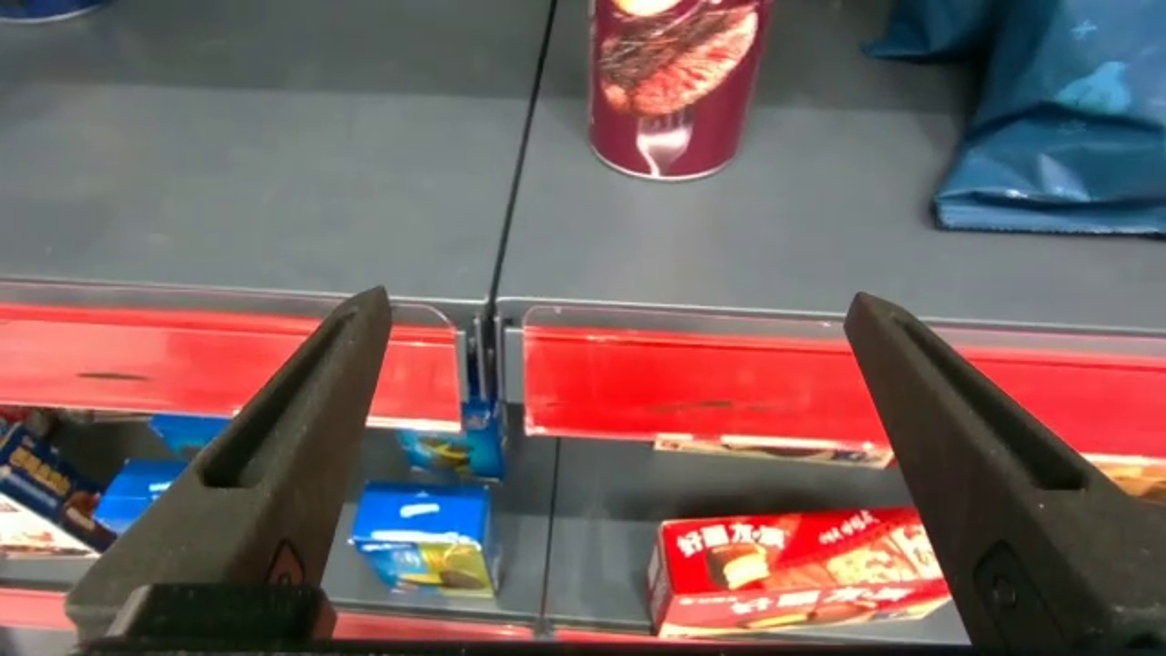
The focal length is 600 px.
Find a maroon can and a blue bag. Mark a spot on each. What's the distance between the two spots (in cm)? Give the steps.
Maroon can: pixel (675, 82), depth ≈ 23.0 cm
Blue bag: pixel (1055, 110), depth ≈ 22.5 cm
Offset in the image plane ≈ 14.6 cm
Depth offset = 23.0 − 22.5 = 0.5 cm
Straight-line distance = √(offset in the image plane² + depth offset²) = √(14.6² + 0.5²) = 14.6 cm
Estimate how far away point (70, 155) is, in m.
0.271
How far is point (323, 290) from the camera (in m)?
0.222
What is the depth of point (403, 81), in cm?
31.3
